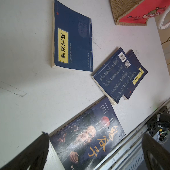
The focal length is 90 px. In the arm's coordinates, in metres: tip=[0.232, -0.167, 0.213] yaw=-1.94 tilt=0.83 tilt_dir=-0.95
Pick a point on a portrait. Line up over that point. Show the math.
Portrait: at (86, 132)
Where the gripper would land: (58, 116)
Offset right in the picture ~ 0.080 m
Offset up in the picture ~ -0.045 m
Picture right, in the arm's axes = (cos(yaw), sin(yaw)) = (cos(-1.94), sin(-1.94)) = (-0.361, -0.933)
Picture up, in the arm's axes = (-sin(yaw), cos(yaw)) = (0.933, -0.361)
Move = offset right * picture right + offset up * picture up = 0.080 * (-0.361, -0.933) + (-0.045) * (0.933, -0.361) = (-0.071, -0.058) m
Goal = tip + move = (0.232, -0.167) + (-0.071, -0.058) = (0.161, -0.225) m
Length of the move = sqrt((-0.071)**2 + (-0.058)**2) = 0.092 m
Lined up to begin with (within 0.02 m)? 0.092 >= 0.02, so no
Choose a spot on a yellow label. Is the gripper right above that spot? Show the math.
Yellow label: at (63, 46)
Where the gripper would land: (58, 116)
Offset right in the picture ~ -0.005 m, after correcting for the viewing angle (in raw pixels, the point is right of the landing spot)
Offset up in the picture ~ 0.188 m
Picture right, in the arm's axes = (cos(yaw), sin(yaw)) = (cos(-1.94), sin(-1.94)) = (-0.361, -0.933)
Picture up, in the arm's axes = (-sin(yaw), cos(yaw)) = (0.933, -0.361)
Move = offset right * picture right + offset up * picture up = -0.005 * (-0.361, -0.933) + 0.188 * (0.933, -0.361) = (0.177, -0.063) m
Goal = tip + move = (0.232, -0.167) + (0.177, -0.063) = (0.409, -0.230) m
Length of the move = sqrt(0.177**2 + (-0.063)**2) = 0.188 m
Lined up (within 0.02 m)? 0.188 >= 0.02, so no
